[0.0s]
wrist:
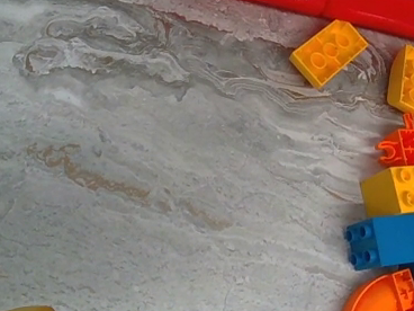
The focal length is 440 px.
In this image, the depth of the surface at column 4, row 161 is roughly 0.261 m.
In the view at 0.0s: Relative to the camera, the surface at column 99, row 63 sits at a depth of 0.295 m.
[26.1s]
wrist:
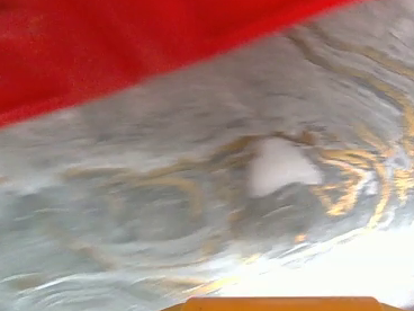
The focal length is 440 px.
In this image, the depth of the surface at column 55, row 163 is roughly 0.144 m.
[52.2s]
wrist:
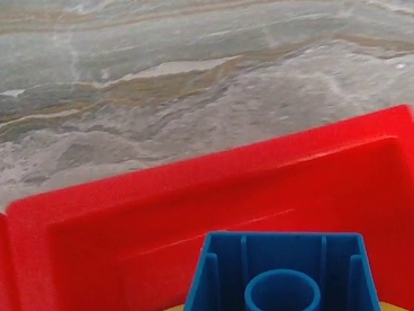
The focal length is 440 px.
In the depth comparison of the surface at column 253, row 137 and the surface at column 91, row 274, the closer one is the surface at column 91, row 274.
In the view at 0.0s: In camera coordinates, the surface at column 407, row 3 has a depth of 0.329 m.
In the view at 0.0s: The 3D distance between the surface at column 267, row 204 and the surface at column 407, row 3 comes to 0.195 m.
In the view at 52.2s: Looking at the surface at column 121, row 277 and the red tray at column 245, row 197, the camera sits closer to the red tray at column 245, row 197.
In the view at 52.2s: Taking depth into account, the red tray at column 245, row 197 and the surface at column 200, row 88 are 0.092 m apart.
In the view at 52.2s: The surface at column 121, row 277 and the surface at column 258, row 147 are 0.083 m apart.
